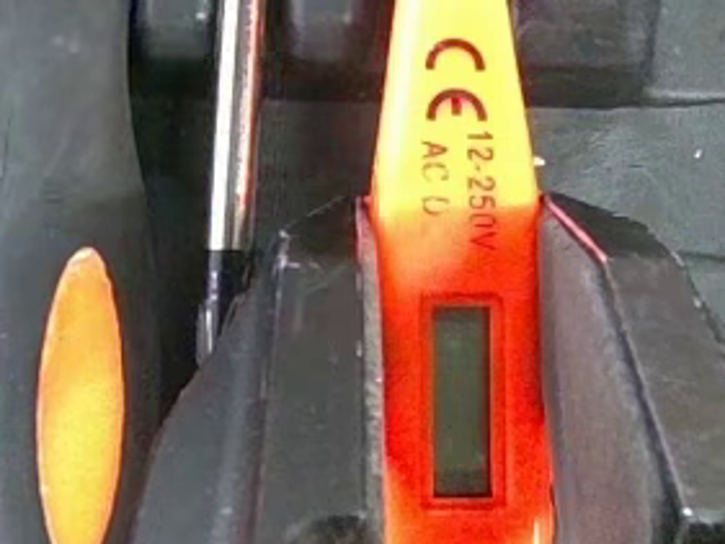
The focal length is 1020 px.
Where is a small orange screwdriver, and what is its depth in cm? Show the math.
Pixel: (439, 333)
Opposite edges: (369, 200), (537, 198)
Size in the image = √((537 - 369)² + (200 - 198)²) = 168 px
Physical size ≈ 1.5 cm
Depth = focal length · physical size / size in the image = 1020 · 1.5 / 168 = 9.1 cm
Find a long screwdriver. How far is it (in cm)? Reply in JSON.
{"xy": [27, 333], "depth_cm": 9.4}
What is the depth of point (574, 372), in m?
0.080
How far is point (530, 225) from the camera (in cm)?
9.3
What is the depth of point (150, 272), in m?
0.103
